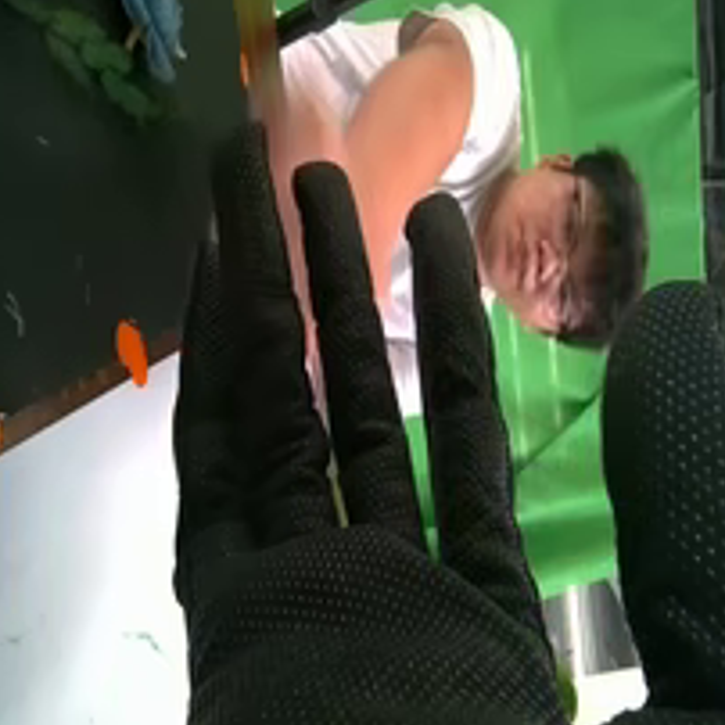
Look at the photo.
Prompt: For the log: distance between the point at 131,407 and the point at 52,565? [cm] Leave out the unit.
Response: 5.8

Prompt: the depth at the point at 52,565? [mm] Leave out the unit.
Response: 154

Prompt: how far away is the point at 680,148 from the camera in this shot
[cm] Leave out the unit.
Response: 138.7

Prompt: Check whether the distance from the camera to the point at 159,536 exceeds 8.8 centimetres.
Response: Yes

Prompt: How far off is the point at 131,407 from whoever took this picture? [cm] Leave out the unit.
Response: 20.2

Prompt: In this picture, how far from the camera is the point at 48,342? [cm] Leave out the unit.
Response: 16.2

